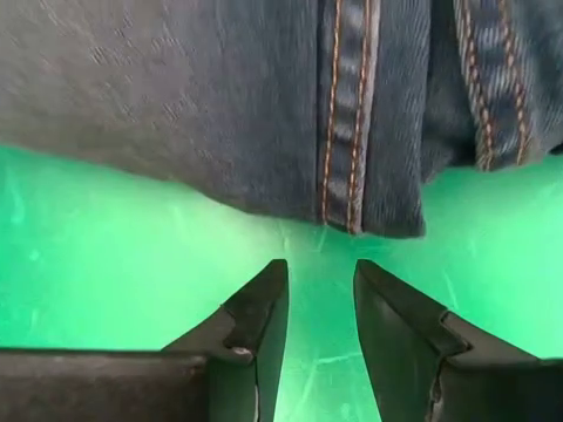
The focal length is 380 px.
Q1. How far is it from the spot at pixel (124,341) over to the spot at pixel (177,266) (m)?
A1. Approximately 0.037 meters.

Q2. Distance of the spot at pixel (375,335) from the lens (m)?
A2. Approximately 0.087 meters.

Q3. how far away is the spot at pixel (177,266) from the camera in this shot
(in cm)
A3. Approximately 14.8 centimeters.

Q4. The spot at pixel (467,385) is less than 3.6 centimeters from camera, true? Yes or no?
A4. No.

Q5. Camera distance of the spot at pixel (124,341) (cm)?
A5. Approximately 14.8 centimeters.

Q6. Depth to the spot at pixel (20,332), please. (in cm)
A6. Approximately 15.5 centimeters.

